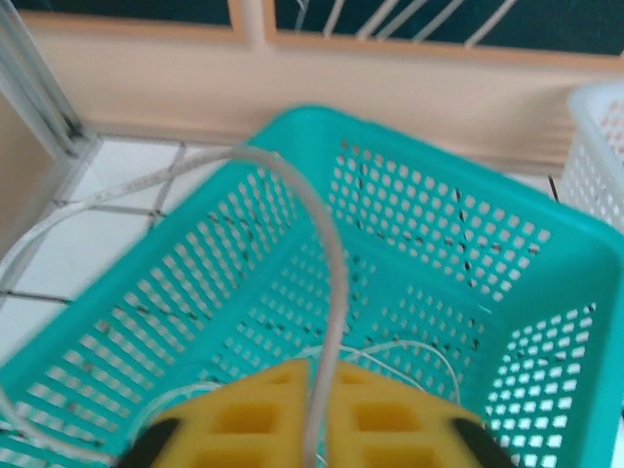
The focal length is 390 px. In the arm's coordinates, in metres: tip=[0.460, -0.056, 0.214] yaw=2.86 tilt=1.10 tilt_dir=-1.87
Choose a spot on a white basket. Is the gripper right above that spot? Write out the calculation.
White basket: pixel (592, 182)
Spot straight below the gripper: (304, 466)
Error right in the picture ≈ 0.227 m
Error up in the picture ≈ 0.187 m
Picture right, in the arm's axes = (cos(yaw), sin(yaw)) = (cos(2.86), sin(2.86)) = (-0.961, 0.278)
Picture up, in the arm's axes = (-sin(yaw), cos(yaw)) = (-0.278, -0.961)
Move = error right * picture right + error up * picture up = 0.227 * (-0.961, 0.278) + 0.187 * (-0.278, -0.961) = (-0.270, -0.117) m
New position = tip + move = (0.460, -0.056) + (-0.270, -0.117) = (0.190, -0.173) m
Distance to move = sqrt((-0.270)^2 + (-0.117)^2) = 0.294 m
Lined up (within 0.02 m)? 0.294 >= 0.02, so no
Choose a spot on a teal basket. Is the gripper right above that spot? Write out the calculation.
Teal basket: pixel (469, 265)
Spot straight below the gripper: (304, 466)
Error right in the picture ≈ 0.133 m
Error up in the picture ≈ 0.138 m
Picture right, in the arm's axes = (cos(yaw), sin(yaw)) = (cos(2.86), sin(2.86)) = (-0.961, 0.278)
Picture up, in the arm's axes = (-sin(yaw), cos(yaw)) = (-0.278, -0.961)
Move = error right * picture right + error up * picture up = 0.133 * (-0.961, 0.278) + 0.138 * (-0.278, -0.961) = (-0.166, -0.096) m
New position = tip + move = (0.460, -0.056) + (-0.166, -0.096) = (0.294, -0.152) m
Distance to move = sqrt((-0.166)^2 + (-0.096)^2) = 0.192 m
Lined up (within 0.02 m)? 0.192 >= 0.02, so no
